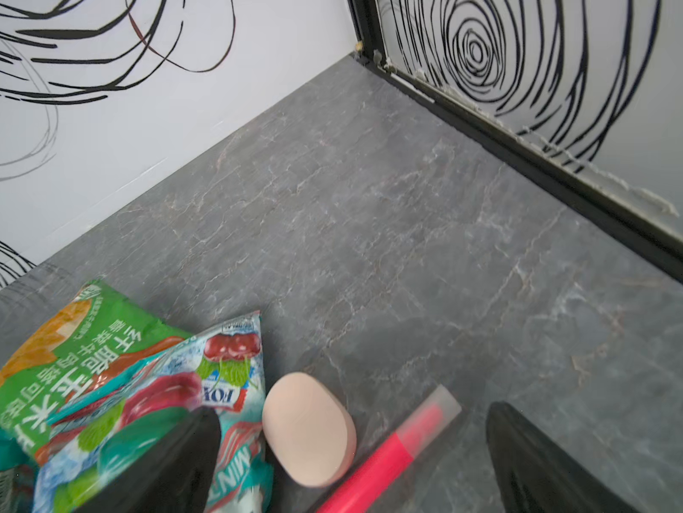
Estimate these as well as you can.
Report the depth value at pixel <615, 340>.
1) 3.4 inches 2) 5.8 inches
2
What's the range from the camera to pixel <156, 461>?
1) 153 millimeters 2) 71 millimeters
2
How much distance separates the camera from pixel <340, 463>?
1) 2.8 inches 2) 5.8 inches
2
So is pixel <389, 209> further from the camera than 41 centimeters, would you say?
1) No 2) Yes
1
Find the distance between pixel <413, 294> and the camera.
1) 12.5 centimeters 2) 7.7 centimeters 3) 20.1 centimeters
3
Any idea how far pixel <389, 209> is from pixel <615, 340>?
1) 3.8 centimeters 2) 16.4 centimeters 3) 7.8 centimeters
2
